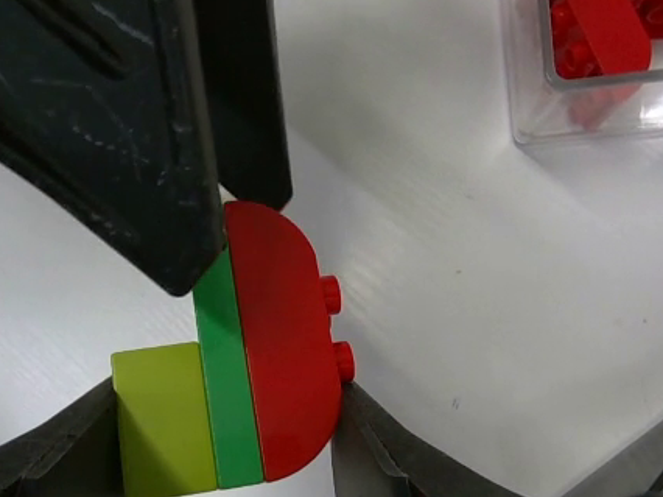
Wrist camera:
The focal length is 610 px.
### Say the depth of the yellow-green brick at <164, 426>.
About 5.0 inches

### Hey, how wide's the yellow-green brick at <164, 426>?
About 0.7 inches

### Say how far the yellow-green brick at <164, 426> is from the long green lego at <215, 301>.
About 1.1 inches

